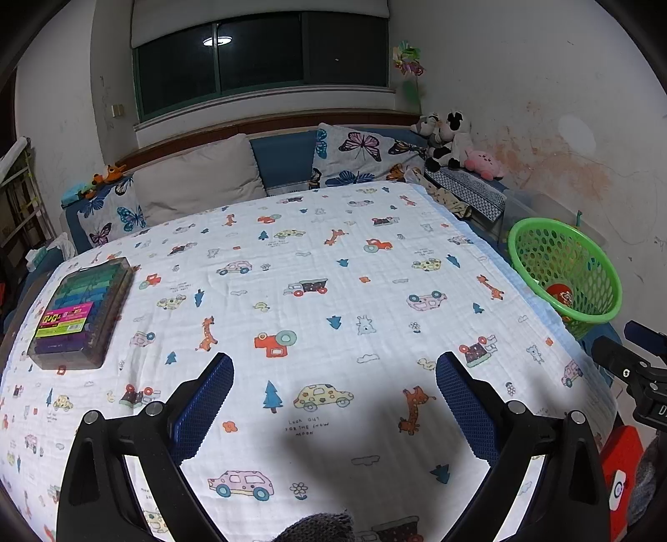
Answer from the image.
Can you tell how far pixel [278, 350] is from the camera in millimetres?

252

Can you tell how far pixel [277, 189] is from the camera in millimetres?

1202

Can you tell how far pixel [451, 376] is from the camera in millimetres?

93

